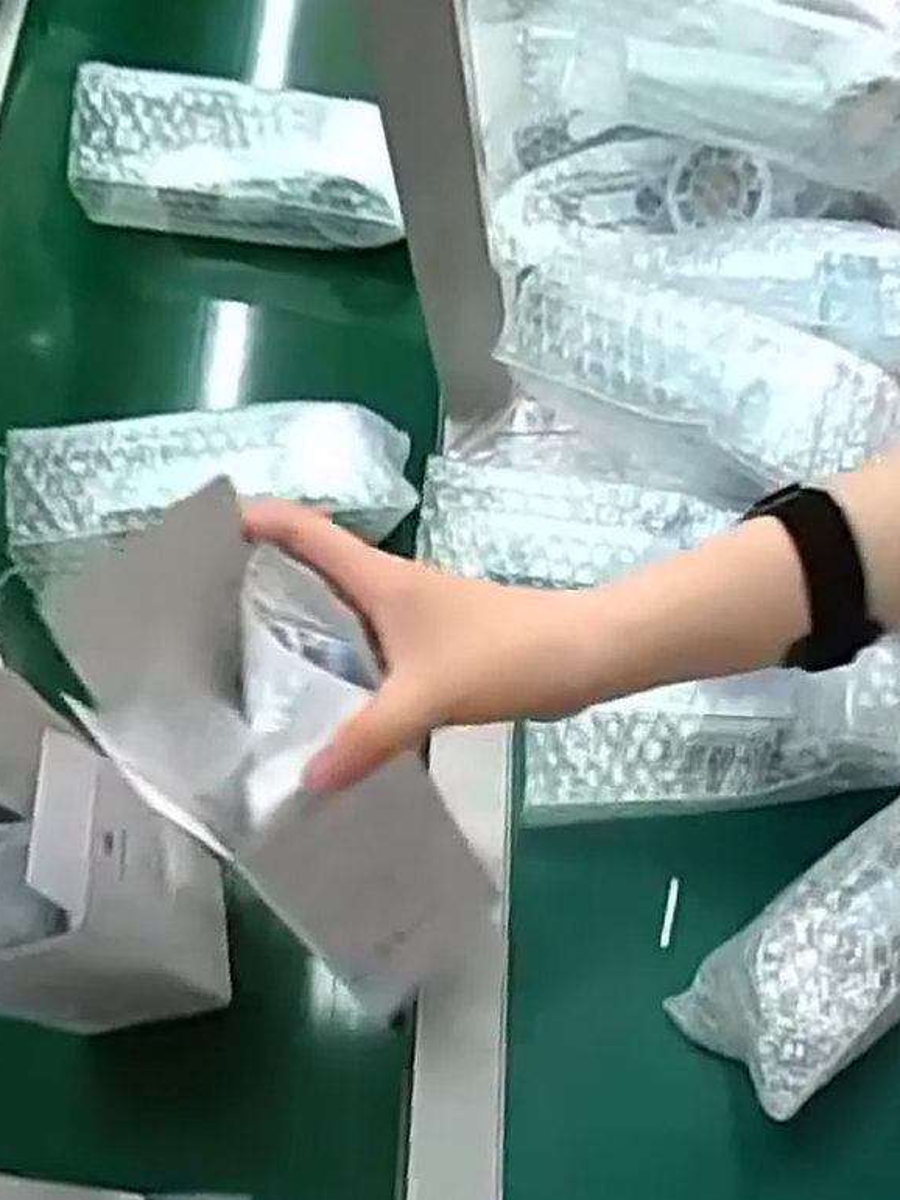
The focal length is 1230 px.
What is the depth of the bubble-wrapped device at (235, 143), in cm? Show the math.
Endpoints: (68, 141), (395, 183)
True size: about 19.7 cm
Size in the image = sqrt((395 - 68)^2 + (183 - 141)^2) = 330 px
Depth = focal length * true size / size in the image = 1230 * 19.7 / 330 = 73.4 cm
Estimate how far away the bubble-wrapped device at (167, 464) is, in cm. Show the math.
Endpoints: (6, 514), (406, 472)
True size: about 20.7 cm
Size in the image = sqrt((406 - 6)^2 + (514 - 472)^2) = 402 px
Depth = focal length * true size / size in the image = 1230 * 20.7 / 402 = 63.3 cm
